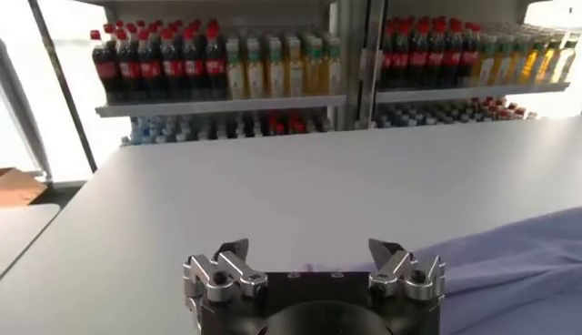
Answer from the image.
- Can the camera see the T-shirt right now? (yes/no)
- Yes
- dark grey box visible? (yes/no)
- No
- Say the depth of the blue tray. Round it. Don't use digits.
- Not in frame
